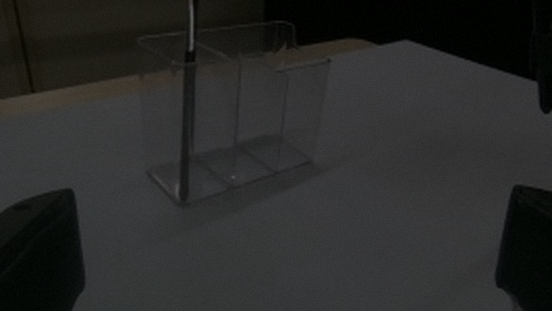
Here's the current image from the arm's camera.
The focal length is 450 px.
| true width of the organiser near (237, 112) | 13.0 cm |
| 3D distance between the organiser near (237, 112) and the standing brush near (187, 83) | 4.0 cm |
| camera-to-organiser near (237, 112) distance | 28.5 cm |
